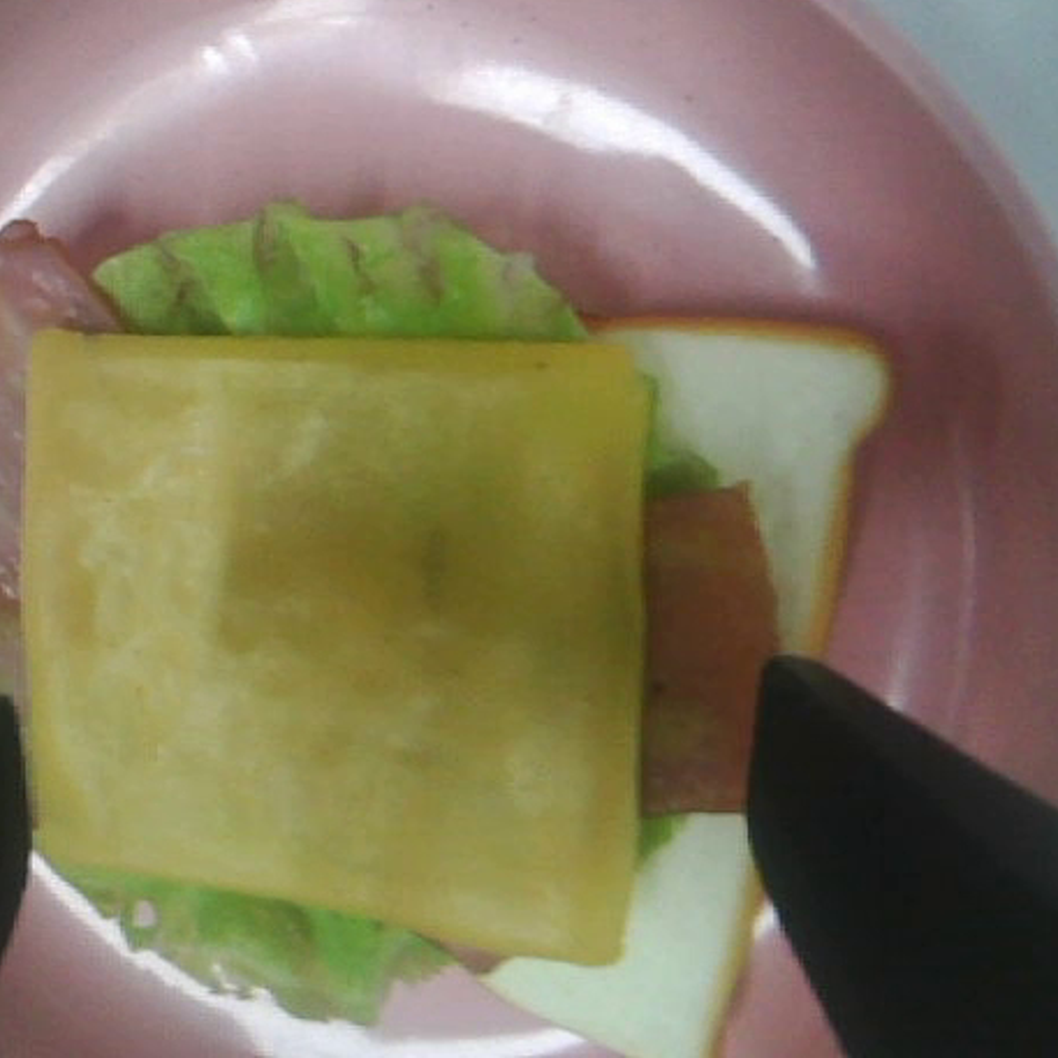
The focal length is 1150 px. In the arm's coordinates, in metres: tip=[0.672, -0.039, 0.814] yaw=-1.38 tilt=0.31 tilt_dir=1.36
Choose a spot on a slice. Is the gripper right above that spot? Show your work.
Slice: at (336, 593)
Where the gripper would land: (421, 662)
Error right in the picture: about -0.012 m
Error up in the picture: about 0.007 m
Picture right, in the arm's axes = (cos(yaw), sin(yaw)) = (cos(-1.38), sin(-1.38)) = (0.190, -0.982)
Picture up, in the arm's axes = (-sin(yaw), cos(yaw)) = (0.982, 0.190)
Move = error right * picture right + error up * picture up = -0.012 * (0.190, -0.982) + 0.007 * (0.982, 0.190) = (0.005, 0.013) m
Target = tip + move = (0.672, -0.039) + (0.005, 0.013) = (0.677, -0.026) m
Distance to move = sqrt(0.005^2 + 0.013^2) = 0.014 m
Lined up (within 0.02 m)? 0.014 < 0.02, so yes
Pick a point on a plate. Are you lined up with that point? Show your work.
Plate: at (693, 126)
Where the gripper would land: (421, 662)
Error right in the picture: about 0.027 m
Error up in the picture: about 0.066 m
Picture right, in the arm's axes = (cos(yaw), sin(yaw)) = (cos(-1.38), sin(-1.38)) = (0.190, -0.982)
Picture up, in the arm's axes = (-sin(yaw), cos(yaw)) = (0.982, 0.190)
Move = error right * picture right + error up * picture up = 0.027 * (0.190, -0.982) + 0.066 * (0.982, 0.190) = (0.070, -0.014) m
Target = tip + move = (0.672, -0.039) + (0.070, -0.014) = (0.742, -0.053) m
Distance to move = sqrt(0.070^2 + (-0.014)^2) = 0.071 m
Lined up (within 0.02 m)? 0.071 >= 0.02, so no
